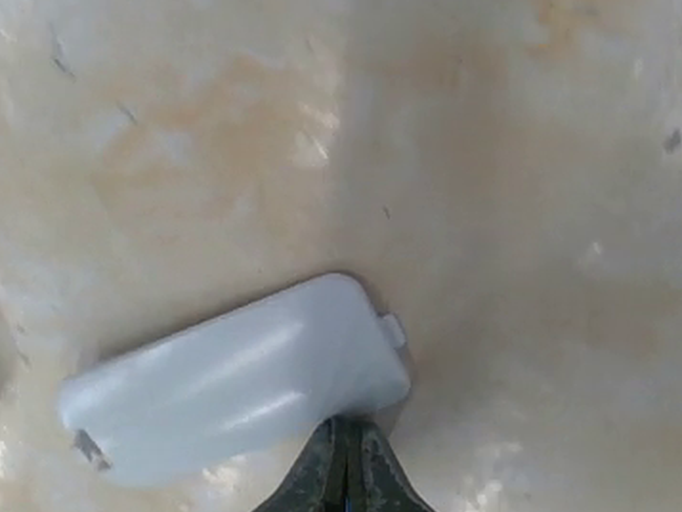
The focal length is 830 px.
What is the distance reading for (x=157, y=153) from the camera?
0.128 m

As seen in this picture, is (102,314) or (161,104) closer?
(161,104)

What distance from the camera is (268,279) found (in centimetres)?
13.5

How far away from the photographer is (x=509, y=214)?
0.123m

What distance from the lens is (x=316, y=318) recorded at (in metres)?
0.133

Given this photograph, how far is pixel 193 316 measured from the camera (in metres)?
0.142

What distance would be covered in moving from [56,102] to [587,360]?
92mm

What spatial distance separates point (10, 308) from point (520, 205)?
9.0 cm

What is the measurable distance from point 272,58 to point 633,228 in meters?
0.057

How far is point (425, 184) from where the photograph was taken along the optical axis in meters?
0.123

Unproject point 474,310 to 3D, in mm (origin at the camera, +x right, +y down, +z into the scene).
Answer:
(21, 9, 132)

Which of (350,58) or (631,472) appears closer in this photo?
(350,58)

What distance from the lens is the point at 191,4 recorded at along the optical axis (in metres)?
0.116

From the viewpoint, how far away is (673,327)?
127 millimetres

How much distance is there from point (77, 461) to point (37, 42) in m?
0.083

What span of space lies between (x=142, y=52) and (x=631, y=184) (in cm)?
7.2

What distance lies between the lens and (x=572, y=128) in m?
0.115

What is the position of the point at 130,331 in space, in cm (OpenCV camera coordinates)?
(-3.7, 1.3, 14.5)

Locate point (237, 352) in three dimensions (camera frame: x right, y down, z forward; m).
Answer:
(-0.017, 0.016, 0.137)

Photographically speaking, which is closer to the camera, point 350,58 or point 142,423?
point 350,58

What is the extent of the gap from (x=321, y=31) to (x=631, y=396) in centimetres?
7.6
